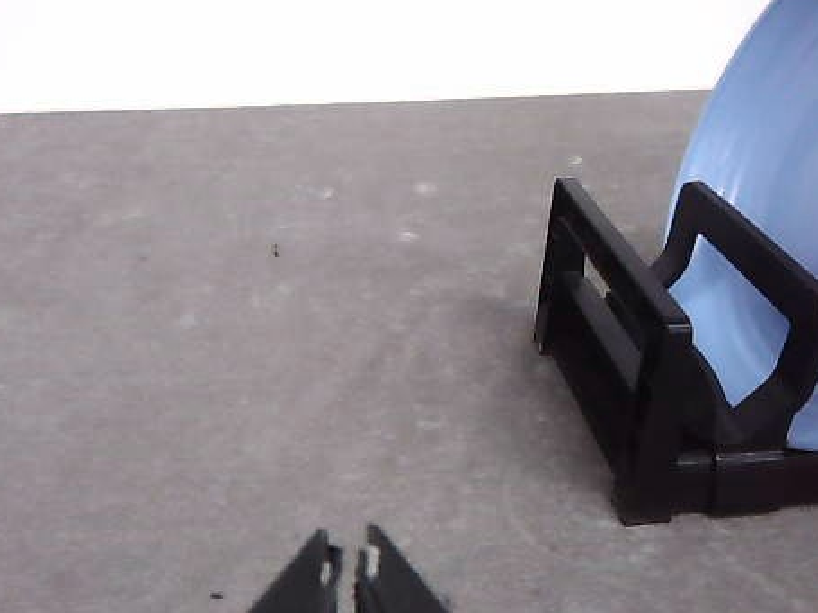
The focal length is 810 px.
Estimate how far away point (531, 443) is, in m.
0.32
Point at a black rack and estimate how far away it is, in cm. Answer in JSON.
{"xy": [689, 452], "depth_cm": 27.8}
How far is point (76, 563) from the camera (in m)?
0.27
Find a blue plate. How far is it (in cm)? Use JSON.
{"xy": [797, 133], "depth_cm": 34.2}
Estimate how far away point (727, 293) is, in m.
0.33
